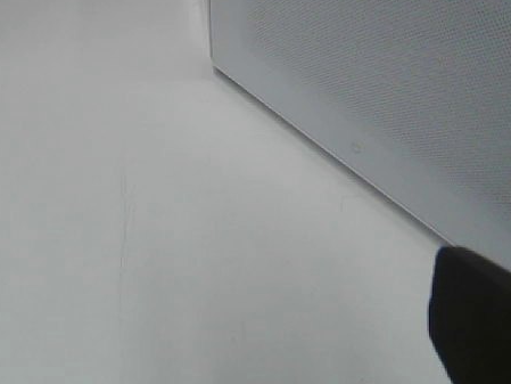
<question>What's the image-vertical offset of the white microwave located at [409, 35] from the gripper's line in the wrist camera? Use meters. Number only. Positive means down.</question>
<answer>-0.021</answer>
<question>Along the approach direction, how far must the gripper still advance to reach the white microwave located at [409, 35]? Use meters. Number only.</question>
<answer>0.241</answer>
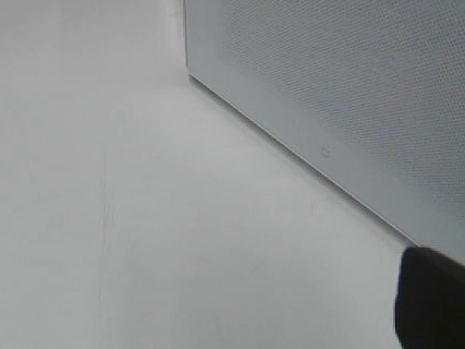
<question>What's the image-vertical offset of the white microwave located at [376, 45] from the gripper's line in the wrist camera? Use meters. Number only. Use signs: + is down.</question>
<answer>-0.021</answer>
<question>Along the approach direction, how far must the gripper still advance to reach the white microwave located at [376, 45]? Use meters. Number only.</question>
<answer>0.241</answer>
